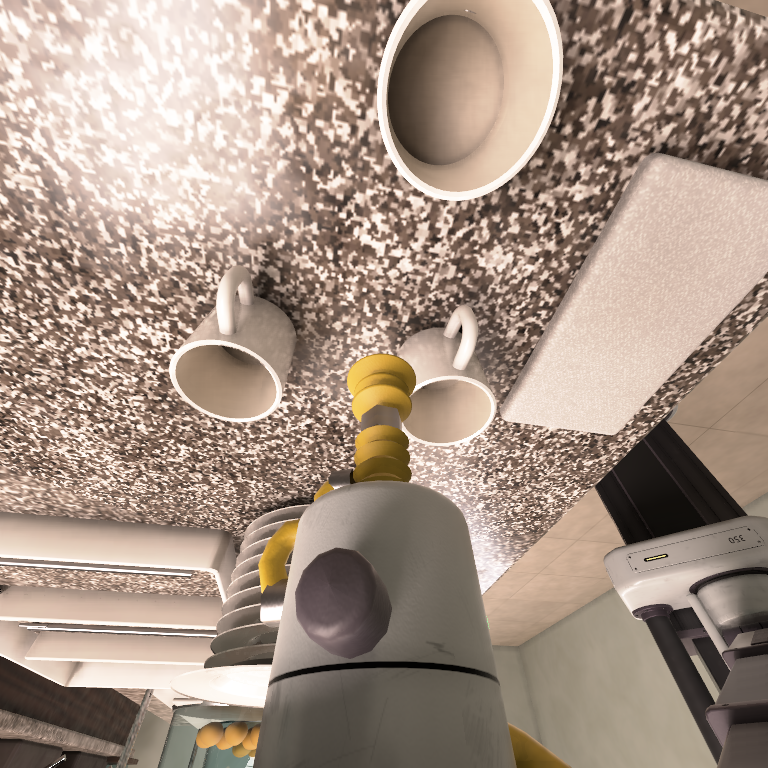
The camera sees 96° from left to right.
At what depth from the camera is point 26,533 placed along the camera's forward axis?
0.49m

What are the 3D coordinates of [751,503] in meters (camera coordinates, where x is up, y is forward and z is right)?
(-0.748, 2.159, 2.299)

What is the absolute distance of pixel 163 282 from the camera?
28.3cm

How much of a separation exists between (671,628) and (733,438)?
1.49 metres

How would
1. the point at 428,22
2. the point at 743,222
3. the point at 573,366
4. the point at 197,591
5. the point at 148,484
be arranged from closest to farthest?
the point at 428,22 < the point at 743,222 < the point at 573,366 < the point at 148,484 < the point at 197,591

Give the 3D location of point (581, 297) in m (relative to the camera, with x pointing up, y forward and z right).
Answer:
(0.070, 0.280, 0.160)

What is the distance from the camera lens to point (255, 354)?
0.784 ft

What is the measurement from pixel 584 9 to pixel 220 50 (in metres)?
0.20

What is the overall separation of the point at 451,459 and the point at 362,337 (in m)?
0.21

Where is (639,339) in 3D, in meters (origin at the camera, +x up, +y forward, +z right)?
(0.039, 0.306, 0.226)

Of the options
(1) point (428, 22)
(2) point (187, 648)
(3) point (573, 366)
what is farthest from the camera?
(2) point (187, 648)

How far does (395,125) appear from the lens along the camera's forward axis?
0.21 meters

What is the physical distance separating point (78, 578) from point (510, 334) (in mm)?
896

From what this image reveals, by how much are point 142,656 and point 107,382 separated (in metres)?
0.94

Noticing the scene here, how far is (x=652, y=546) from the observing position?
2.595 ft

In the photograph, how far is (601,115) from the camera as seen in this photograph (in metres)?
0.22

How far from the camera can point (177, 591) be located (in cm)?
71.6

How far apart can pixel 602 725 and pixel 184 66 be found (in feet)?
15.20

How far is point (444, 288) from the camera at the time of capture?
28.9 centimetres

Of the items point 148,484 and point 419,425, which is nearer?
point 419,425

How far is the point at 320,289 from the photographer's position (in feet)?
0.95

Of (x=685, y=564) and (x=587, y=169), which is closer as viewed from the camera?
(x=587, y=169)
